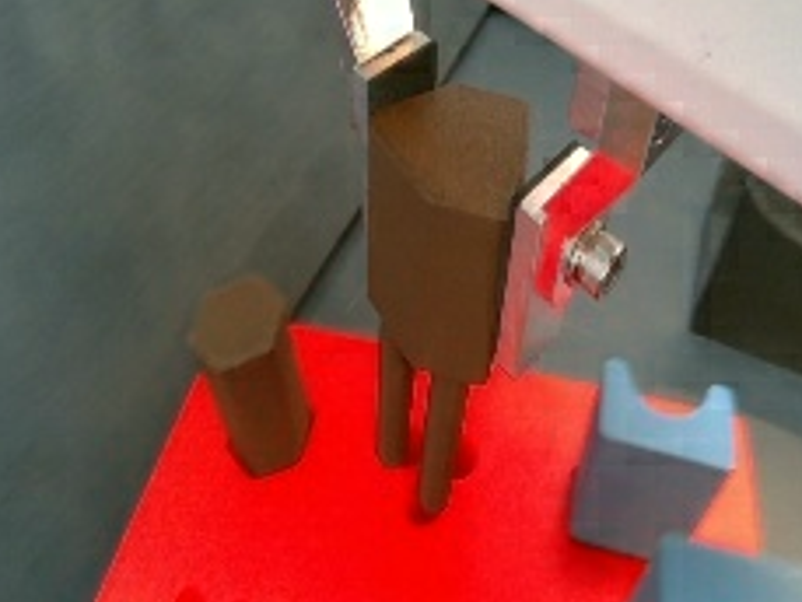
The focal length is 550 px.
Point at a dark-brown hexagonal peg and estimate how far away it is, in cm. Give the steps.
Position in the image: (243, 341)
Edges: (214, 393), (295, 361)
Span in pixels = sqrt((295 - 214)**2 + (393 - 361)**2) = 87 px
Physical span ~ 2.9 cm
Distance from the camera = focal length * physical span / span in pixels = 550 * 2.9 / 87 = 18.3 cm
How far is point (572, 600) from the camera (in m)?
0.189
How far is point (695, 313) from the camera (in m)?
0.307
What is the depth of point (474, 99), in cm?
14.2
